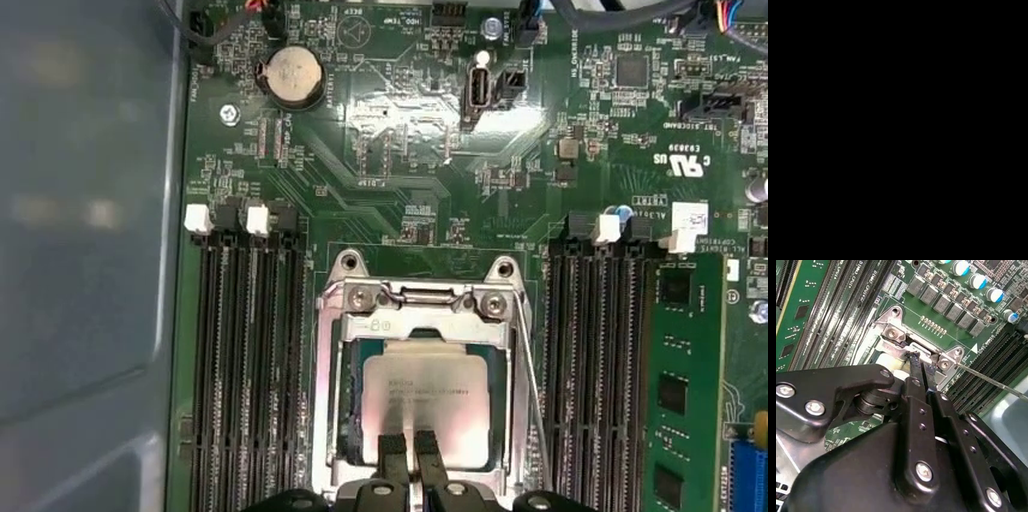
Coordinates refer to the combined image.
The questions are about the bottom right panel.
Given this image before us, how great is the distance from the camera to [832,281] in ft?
0.42

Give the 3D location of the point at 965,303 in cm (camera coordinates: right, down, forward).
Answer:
(4.3, -5.6, 13.9)

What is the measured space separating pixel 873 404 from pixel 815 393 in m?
0.04

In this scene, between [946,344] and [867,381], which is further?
[946,344]

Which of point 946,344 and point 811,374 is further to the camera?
point 946,344

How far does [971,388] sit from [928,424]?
0.10 m

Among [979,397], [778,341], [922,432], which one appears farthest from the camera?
[979,397]

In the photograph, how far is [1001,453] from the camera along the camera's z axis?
0.329 feet

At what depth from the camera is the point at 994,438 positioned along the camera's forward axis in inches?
4.34

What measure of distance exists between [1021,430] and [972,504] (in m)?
0.12

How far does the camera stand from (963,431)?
0.312 feet

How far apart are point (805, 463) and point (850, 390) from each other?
36mm

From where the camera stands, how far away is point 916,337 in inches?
5.82

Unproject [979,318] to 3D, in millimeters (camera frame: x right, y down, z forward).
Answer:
(54, -47, 146)

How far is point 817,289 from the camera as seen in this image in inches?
5.08

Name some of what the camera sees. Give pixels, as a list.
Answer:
- thin wire locking lever (996, 384)

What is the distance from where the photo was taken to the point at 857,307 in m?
0.14

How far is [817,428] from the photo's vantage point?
0.215 feet
